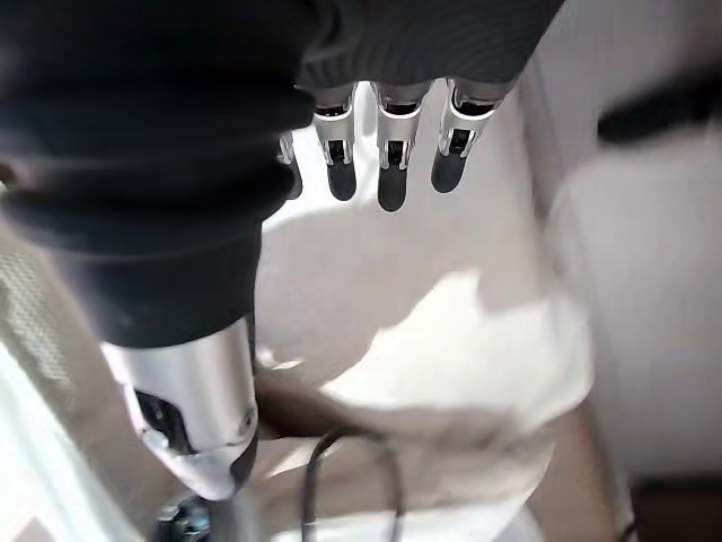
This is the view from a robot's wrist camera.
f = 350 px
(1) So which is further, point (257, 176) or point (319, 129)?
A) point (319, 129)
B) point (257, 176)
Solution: A
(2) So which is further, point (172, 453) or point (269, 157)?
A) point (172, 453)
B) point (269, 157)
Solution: A
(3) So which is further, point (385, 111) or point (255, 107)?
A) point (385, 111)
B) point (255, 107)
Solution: A
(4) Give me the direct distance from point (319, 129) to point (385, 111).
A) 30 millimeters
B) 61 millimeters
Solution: A
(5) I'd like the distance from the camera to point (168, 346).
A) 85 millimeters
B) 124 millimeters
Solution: A
